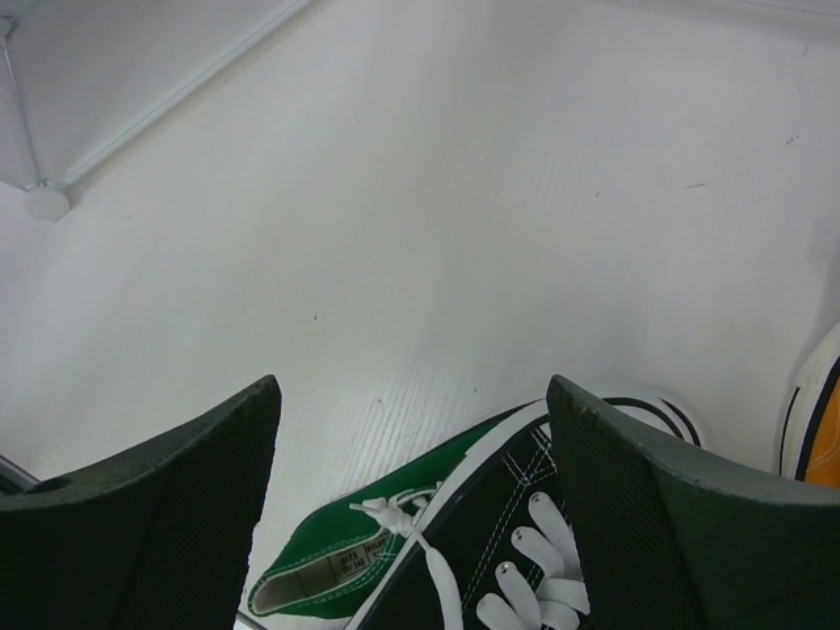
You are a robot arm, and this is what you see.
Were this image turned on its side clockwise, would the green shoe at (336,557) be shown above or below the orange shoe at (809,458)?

above

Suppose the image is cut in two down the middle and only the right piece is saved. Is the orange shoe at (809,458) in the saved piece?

yes

